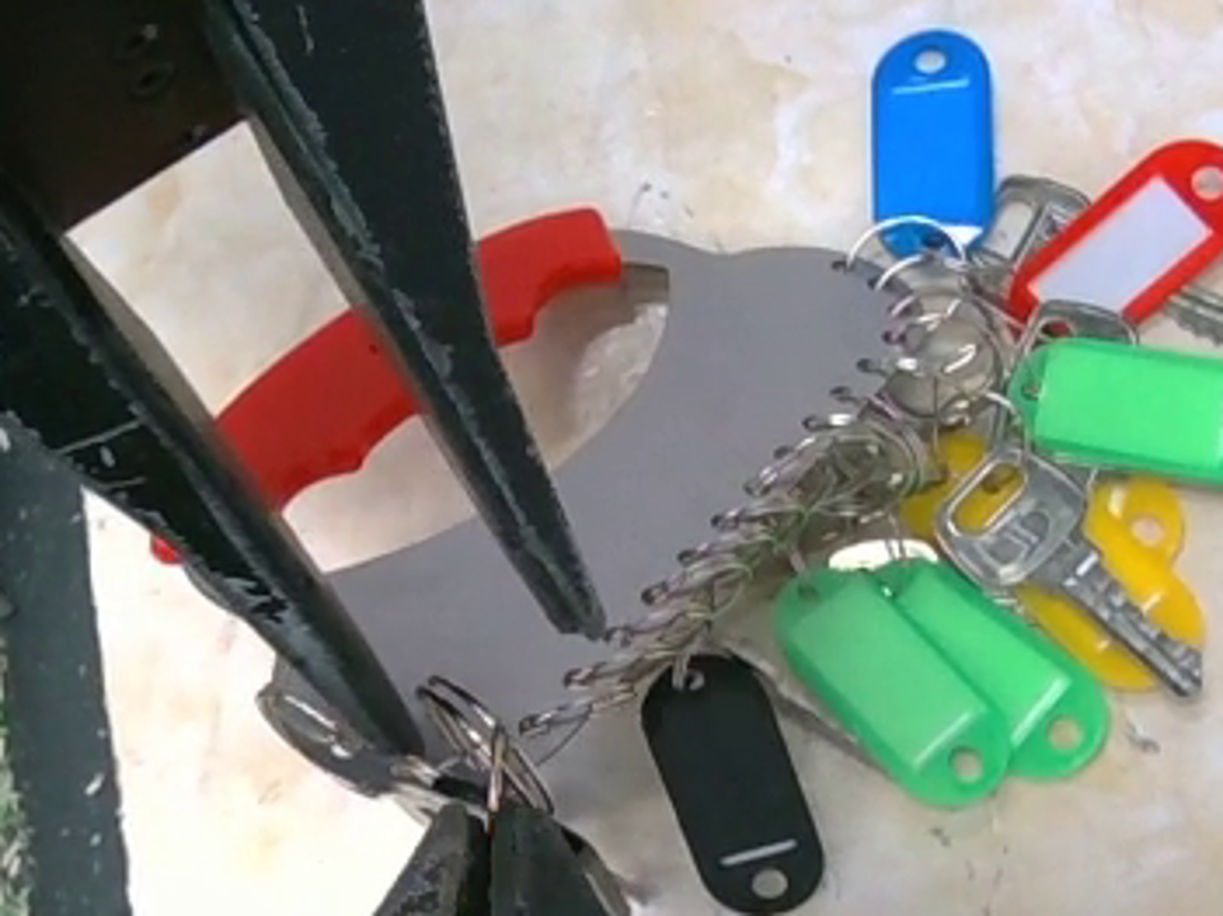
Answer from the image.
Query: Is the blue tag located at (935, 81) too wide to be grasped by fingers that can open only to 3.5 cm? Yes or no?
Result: No
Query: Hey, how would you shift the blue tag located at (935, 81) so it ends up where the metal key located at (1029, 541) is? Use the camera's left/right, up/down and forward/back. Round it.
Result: Right 1 cm, then down 9 cm, then back 2 cm
